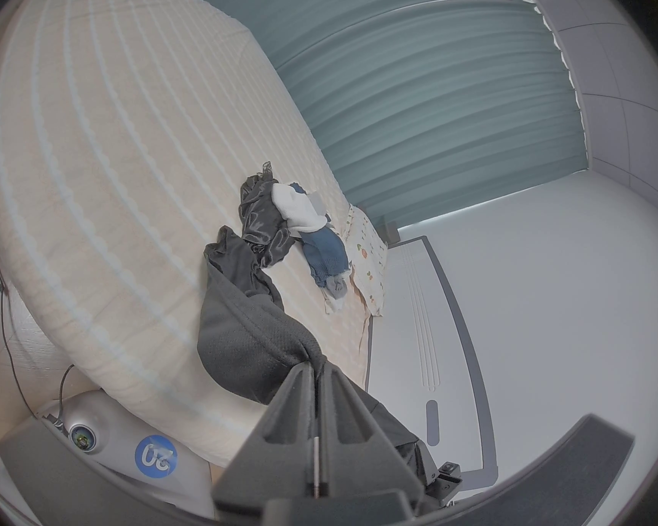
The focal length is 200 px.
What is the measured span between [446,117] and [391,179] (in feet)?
2.23

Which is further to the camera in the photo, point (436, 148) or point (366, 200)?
point (366, 200)

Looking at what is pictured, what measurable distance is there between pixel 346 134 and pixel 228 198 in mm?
1391

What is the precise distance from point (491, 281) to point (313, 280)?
0.89m

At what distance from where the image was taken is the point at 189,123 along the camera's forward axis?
1.046 ft

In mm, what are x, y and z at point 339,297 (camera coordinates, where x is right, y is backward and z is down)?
(35, -666, 117)

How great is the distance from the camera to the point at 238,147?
0.46 metres

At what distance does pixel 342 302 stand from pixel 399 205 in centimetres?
131.8

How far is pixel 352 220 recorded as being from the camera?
1.21 meters

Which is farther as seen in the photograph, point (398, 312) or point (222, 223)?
point (398, 312)

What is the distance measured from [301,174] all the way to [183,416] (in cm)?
85.8

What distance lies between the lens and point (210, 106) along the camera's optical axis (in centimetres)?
38.5

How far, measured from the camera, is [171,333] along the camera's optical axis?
0.22 metres

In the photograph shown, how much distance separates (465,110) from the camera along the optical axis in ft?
3.61

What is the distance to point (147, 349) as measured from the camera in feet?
0.59

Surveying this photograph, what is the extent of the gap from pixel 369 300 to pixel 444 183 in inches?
49.60

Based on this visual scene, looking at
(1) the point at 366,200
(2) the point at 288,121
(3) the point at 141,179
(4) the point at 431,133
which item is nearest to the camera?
(3) the point at 141,179

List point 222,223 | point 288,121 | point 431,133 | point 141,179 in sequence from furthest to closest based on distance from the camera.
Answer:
1. point 431,133
2. point 288,121
3. point 222,223
4. point 141,179

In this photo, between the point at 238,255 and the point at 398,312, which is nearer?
the point at 238,255

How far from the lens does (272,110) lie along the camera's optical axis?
0.72m

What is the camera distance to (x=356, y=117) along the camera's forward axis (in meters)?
1.31

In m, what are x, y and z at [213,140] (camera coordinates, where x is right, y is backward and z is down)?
(-0.271, -0.378, -0.296)

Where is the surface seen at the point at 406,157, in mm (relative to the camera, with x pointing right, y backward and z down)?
(627, -1425, -847)
